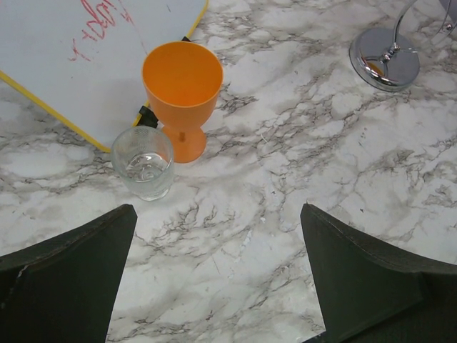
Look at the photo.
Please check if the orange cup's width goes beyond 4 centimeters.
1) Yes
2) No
1

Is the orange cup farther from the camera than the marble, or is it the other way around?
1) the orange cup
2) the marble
2

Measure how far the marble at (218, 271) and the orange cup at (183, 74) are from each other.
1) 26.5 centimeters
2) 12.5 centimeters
1

